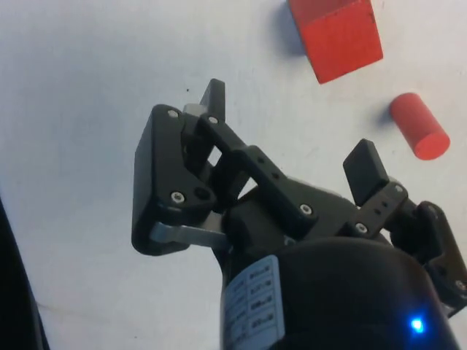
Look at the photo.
Operator: Who's closer to the camera, the upright red cylinder or the red cube?
Robot: Between the red cube and the upright red cylinder, the nearer to the camera turns out to be the red cube.
Operator: What is the real-world size of the upright red cylinder at its longest? Roughly is fine.
Robot: Physically, the upright red cylinder is about 0.07 meters in length.
